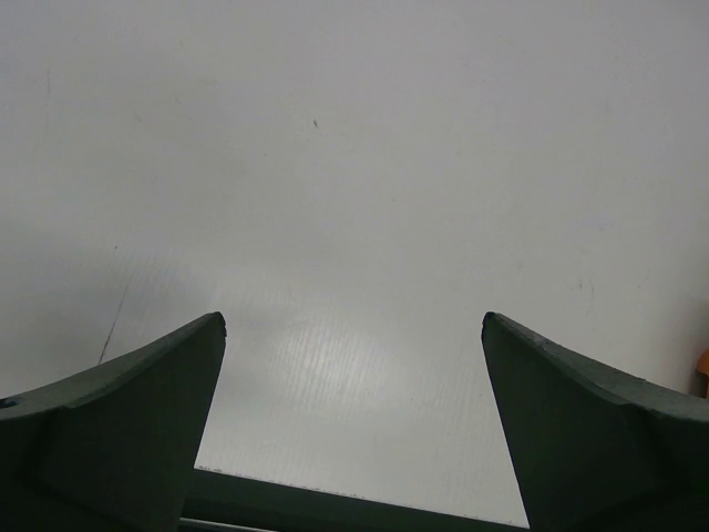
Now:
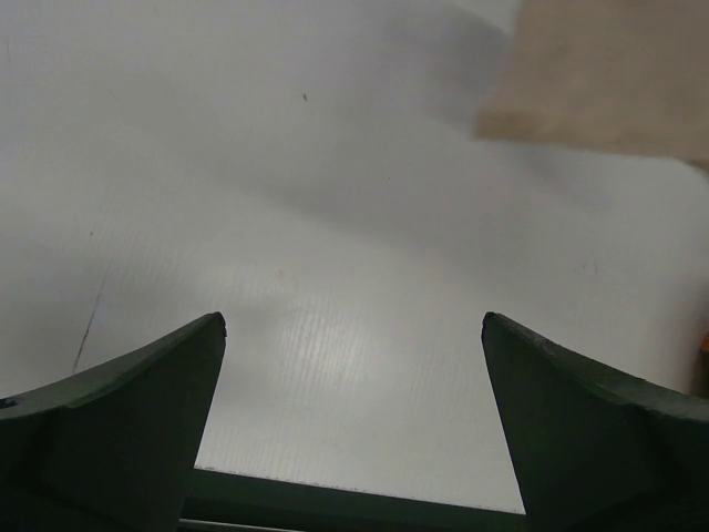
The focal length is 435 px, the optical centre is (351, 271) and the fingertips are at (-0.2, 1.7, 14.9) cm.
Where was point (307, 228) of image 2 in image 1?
[314, 245]
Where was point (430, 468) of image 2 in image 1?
[428, 477]
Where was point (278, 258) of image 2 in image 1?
[287, 273]
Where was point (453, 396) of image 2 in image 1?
[453, 407]
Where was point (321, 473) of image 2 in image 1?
[323, 479]
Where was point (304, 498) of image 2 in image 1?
[305, 502]
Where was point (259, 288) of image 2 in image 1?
[269, 300]
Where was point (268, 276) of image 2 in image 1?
[277, 289]
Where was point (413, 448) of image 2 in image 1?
[413, 457]
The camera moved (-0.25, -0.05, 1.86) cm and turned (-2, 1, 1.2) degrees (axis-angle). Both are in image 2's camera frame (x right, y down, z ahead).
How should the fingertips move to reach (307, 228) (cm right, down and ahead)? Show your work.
Match in image 1: (314, 245)
Lens distortion: small
Corrected for the turn = (314, 245) rotated by (2, -1, -1.2) degrees = (306, 231)
Shift in y = 231 − 228 = 3 px, too small to triangulate
Estimated depth ≈ 31.6 cm
Right of the camera = (x − centre x) × depth ÷ focal length = (307 − 351) × 31.6 ÷ 435 = -3.2 cm
Down from the camera = (y − centre y) × depth ÷ focal length = (228 − 271) × 31.6 ÷ 435 = -3.1 cm
Offset = (right, down, depth) − fingertips = (-3.2, -3.1, 31.6) − (-0.2, 1.7, 14.9) = (-3.0, -4.8, 16.7) cm
Is that point where the fingertips would close? no
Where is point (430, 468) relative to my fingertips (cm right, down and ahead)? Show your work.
Match in image 1: (428, 477)
Lens distortion: small
Corrected for the turn = (428, 477) rotated by (2, -1, -1.2) degrees = (423, 457)
Shift in y = 457 − 468 = -11 px
Pixels from centre = 457 − 271 = 186 px
Depth = (focal length × move down − pixels from centre × move ahead) ÷ shift = (435 × (-0.05) − 186 × 1.86) ÷ (-11) = (-21.75 − 345.96) ÷ (-11) = -367.71 ÷ (-11) = 33.4 cm
Right of the camera ≈ 6.2 cm
Down from the camera ≈ 15.3 cm
Offset = (right, down, depth) − fingertips = (6.2, 15.3, 33.4) − (-0.2, 1.7, 14.9) = (6.4, 13.6, 18.5) cm
Is that point where the fingertips would close? no
